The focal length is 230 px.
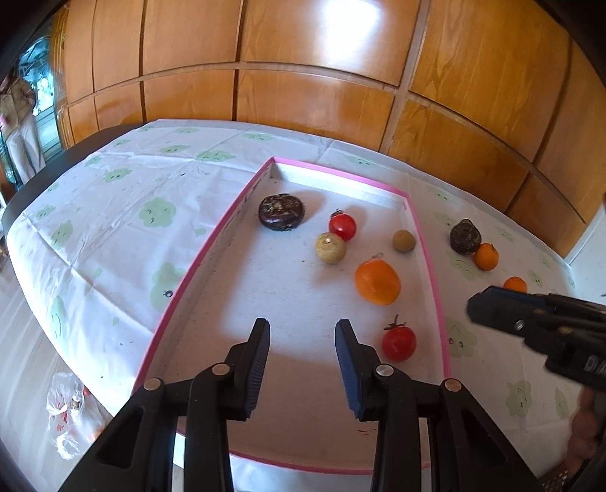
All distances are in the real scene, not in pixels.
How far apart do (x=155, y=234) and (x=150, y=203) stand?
2.64 inches

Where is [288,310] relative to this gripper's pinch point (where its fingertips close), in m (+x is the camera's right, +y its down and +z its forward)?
(-0.009, 0.000, 0.043)

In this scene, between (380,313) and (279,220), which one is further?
(279,220)

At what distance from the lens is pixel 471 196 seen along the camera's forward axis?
425 millimetres

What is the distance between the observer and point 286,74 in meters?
0.397

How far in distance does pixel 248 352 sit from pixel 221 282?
0.331 ft

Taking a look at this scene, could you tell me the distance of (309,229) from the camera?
9.38 inches

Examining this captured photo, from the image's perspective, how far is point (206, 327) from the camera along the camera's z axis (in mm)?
153

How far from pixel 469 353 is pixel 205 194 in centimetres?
34.4

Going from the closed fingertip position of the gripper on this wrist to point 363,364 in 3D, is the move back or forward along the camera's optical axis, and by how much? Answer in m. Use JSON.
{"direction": "back", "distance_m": 0.047}

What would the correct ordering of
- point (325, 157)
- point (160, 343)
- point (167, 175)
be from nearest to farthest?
point (160, 343) → point (167, 175) → point (325, 157)

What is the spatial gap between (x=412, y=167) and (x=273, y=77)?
1.244 ft

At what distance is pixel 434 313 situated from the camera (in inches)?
6.47

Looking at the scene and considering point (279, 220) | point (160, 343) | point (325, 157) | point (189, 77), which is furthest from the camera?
point (189, 77)

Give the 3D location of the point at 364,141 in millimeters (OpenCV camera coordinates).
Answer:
(147, -281, 471)

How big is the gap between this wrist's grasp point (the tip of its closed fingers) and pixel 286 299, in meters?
0.051

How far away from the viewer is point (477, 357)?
0.168 meters

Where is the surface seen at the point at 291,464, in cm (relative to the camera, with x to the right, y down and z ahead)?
(-0.5, 10.2, 8.6)

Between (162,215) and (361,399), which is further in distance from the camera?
(162,215)

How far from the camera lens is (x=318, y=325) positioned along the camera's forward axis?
169 mm

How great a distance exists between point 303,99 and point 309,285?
1.510 ft

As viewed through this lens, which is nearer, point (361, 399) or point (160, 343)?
point (361, 399)

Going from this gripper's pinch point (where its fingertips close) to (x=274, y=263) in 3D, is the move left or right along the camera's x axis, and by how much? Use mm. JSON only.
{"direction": "left", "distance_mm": 23}

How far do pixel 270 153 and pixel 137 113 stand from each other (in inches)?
25.25

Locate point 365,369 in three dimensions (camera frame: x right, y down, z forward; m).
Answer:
(0.024, 0.040, 0.080)

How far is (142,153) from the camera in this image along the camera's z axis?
0.345 meters

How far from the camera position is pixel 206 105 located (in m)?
0.488
